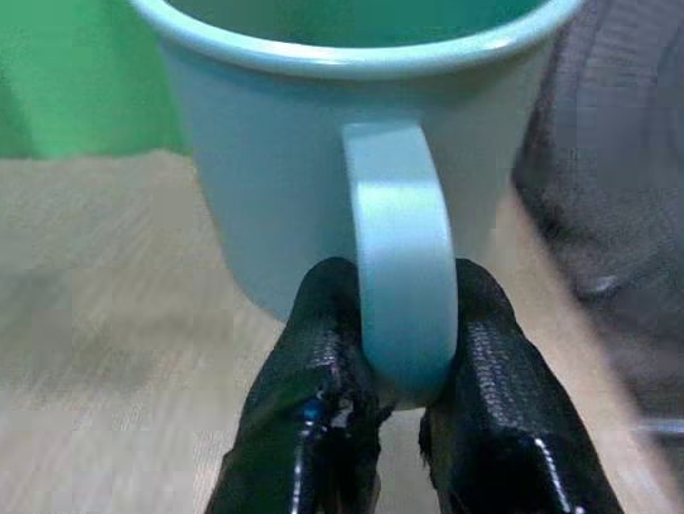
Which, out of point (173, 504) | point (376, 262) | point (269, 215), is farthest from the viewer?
point (173, 504)

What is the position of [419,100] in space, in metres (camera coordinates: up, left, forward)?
(0.023, -0.011, 0.073)

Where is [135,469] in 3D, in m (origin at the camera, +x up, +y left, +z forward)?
(-0.077, 0.075, 0.188)

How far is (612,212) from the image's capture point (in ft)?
1.399

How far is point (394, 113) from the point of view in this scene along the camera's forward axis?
0.243ft

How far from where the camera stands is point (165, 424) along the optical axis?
0.664ft

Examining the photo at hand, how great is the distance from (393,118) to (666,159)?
409 millimetres

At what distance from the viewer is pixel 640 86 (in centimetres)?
38.1

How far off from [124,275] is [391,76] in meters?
0.249

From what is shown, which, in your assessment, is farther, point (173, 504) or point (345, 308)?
point (173, 504)

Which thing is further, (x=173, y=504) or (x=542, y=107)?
(x=542, y=107)

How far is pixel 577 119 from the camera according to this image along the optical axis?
40.8 cm

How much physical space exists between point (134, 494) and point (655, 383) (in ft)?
1.691

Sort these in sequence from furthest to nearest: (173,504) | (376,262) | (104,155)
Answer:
1. (104,155)
2. (173,504)
3. (376,262)

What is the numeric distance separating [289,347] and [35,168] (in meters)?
0.413

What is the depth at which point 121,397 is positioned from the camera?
0.701ft

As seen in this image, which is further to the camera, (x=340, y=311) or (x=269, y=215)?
(x=269, y=215)

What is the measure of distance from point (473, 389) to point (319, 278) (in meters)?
0.030

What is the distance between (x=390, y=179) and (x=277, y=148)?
0.081 ft

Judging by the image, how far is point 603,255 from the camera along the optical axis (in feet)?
1.476

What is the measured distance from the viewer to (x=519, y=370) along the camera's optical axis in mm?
62

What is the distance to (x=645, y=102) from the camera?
383mm

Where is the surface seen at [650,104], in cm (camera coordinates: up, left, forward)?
(11.8, -23.9, 38.2)
